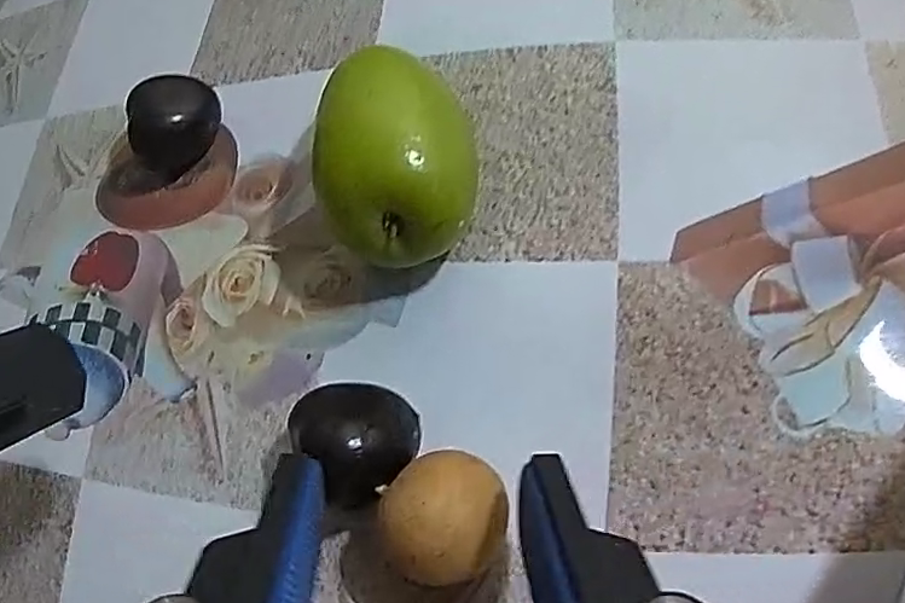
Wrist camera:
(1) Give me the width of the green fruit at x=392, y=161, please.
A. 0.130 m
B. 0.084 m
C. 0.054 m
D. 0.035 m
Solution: D
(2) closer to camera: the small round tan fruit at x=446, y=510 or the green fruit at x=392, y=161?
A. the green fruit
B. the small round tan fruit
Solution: B
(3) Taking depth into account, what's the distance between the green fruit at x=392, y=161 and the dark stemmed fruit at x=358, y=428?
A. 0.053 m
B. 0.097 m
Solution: A
